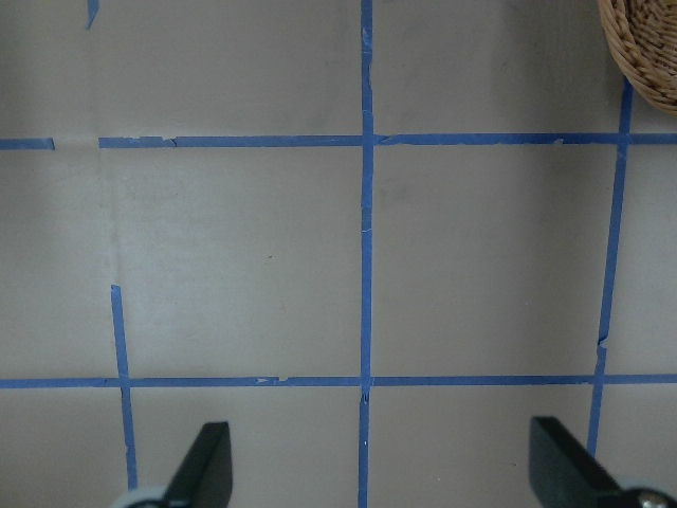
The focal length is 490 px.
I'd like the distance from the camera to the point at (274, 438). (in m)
0.514
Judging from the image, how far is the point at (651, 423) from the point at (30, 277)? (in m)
0.648
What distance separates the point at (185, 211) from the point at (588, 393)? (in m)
0.443
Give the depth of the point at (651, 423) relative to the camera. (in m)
0.510
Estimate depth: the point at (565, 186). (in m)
0.462
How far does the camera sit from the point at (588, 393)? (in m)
0.503
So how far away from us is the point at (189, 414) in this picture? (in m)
0.509
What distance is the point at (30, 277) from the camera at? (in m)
0.482
